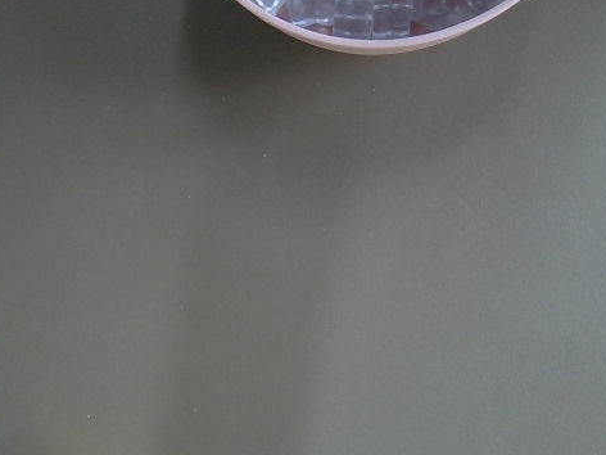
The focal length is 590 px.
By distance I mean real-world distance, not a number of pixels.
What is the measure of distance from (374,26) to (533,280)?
171mm

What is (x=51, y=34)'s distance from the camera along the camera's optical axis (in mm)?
378

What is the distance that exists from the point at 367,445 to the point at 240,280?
0.126 meters

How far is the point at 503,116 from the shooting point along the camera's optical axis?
35.2 centimetres

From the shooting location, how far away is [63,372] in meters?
0.380

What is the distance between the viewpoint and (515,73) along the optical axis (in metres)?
0.351

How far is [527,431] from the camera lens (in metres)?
0.352

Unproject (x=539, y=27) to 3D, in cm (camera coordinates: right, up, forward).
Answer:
(13.6, 11.5, 35.0)

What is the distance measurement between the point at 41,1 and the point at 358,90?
21.3 centimetres

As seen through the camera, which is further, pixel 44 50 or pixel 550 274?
pixel 44 50

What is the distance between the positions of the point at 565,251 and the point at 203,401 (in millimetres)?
235

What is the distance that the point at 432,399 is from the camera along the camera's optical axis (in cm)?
35.7

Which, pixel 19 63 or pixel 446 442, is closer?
pixel 446 442

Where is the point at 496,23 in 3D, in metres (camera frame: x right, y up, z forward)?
(0.112, 0.118, 0.353)

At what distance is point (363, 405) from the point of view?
361 millimetres

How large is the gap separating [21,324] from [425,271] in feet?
0.862

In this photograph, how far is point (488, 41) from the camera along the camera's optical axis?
0.353 m

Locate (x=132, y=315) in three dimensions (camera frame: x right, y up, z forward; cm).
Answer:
(-10.9, -5.6, 37.5)

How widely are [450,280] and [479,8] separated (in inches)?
5.99

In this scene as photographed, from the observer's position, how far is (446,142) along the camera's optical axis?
355 mm

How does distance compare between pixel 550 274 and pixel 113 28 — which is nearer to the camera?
pixel 550 274
